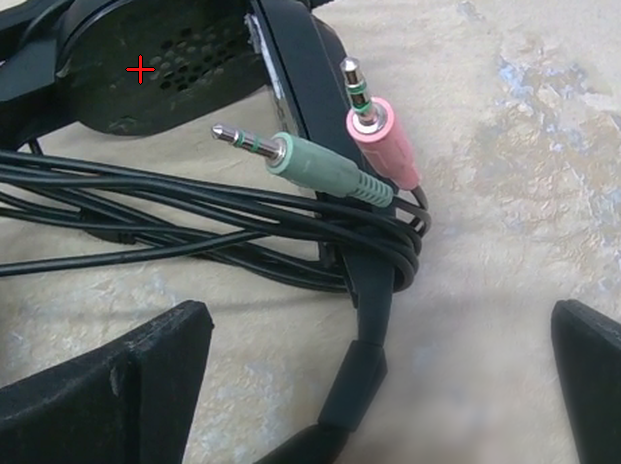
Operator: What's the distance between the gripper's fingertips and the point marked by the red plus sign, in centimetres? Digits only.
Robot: 12.0
